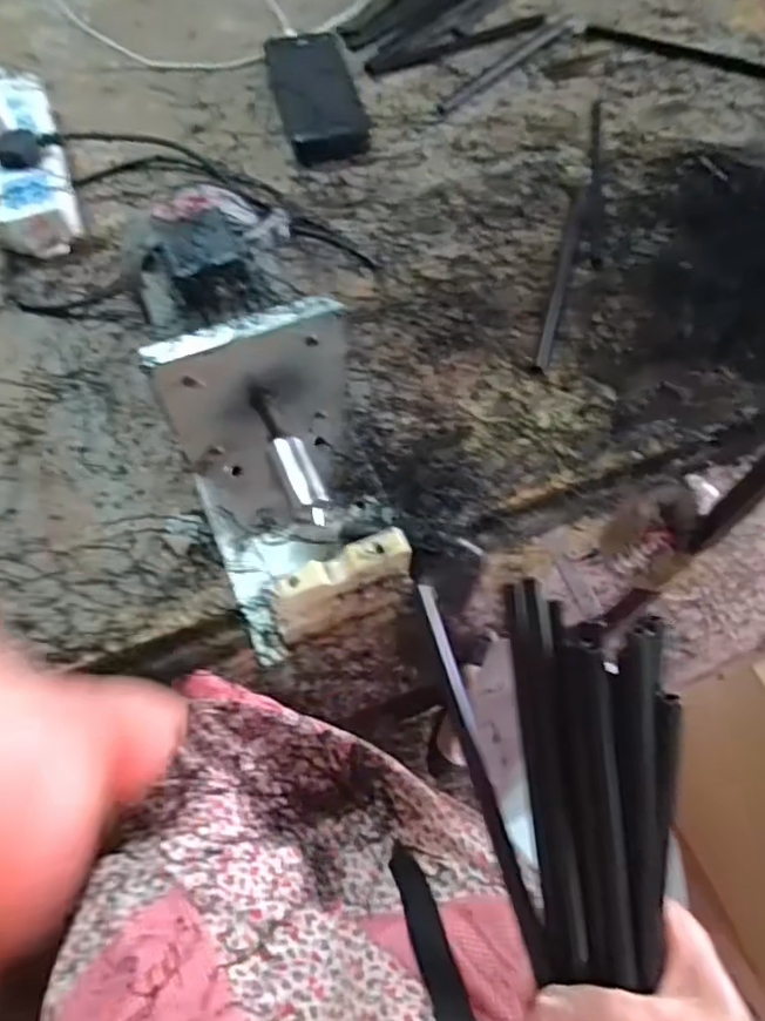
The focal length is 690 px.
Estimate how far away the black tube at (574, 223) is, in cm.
59.2
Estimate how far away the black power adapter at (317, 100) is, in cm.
64.5
